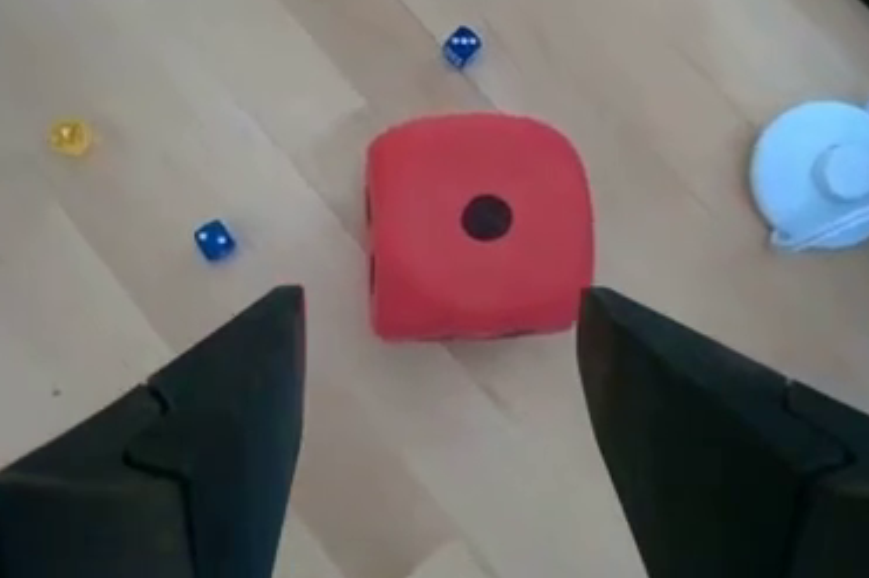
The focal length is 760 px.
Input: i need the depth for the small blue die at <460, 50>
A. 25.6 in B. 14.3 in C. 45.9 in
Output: B. 14.3 in
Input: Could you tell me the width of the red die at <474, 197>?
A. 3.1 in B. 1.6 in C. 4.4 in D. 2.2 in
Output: A. 3.1 in
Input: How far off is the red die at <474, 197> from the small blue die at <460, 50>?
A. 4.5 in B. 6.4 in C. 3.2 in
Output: A. 4.5 in
